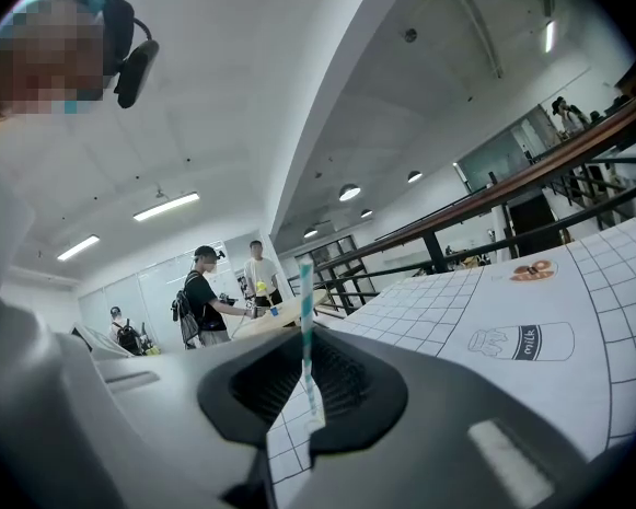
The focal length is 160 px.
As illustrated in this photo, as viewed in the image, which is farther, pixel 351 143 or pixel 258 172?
pixel 351 143

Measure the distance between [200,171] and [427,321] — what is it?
3.905 metres

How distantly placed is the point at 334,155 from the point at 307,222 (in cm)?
280.6

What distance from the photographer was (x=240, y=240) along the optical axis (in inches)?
138.99

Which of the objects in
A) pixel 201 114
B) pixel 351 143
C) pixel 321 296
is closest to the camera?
pixel 321 296

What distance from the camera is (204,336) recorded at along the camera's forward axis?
119.8 cm

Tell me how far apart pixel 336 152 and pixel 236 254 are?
349.2cm

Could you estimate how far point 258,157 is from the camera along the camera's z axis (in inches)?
102.02

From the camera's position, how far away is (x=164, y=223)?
281.8 cm

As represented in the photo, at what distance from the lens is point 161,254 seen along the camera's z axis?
2743mm

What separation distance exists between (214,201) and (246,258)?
1.562m

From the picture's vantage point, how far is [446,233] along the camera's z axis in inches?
206.89

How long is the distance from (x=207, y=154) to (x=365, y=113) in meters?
3.326

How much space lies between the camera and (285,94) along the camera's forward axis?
1255mm

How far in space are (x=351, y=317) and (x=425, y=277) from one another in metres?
0.376

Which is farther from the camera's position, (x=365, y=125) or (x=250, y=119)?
(x=365, y=125)

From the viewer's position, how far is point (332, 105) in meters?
1.063

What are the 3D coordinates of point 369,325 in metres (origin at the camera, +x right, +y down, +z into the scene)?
(0.175, 0.240, 0.528)

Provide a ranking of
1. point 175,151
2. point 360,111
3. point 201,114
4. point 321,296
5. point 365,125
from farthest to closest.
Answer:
point 365,125 > point 360,111 > point 175,151 > point 201,114 > point 321,296

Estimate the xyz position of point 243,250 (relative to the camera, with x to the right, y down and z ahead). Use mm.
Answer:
(-1687, -93, 3534)

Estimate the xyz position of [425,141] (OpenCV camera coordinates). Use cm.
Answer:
(354.7, -361.2, 423.2)

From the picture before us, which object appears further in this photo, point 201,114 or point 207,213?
point 207,213

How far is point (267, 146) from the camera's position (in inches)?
81.74
